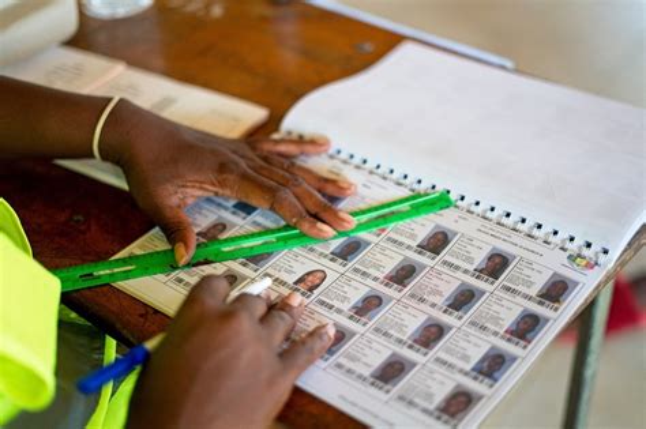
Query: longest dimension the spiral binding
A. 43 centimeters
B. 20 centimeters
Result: B. 20 centimeters
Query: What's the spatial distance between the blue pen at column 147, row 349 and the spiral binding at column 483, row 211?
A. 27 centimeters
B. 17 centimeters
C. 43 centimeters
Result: A. 27 centimeters
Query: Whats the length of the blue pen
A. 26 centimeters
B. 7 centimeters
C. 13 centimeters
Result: C. 13 centimeters
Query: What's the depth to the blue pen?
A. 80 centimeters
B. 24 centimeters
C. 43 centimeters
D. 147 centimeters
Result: A. 80 centimeters
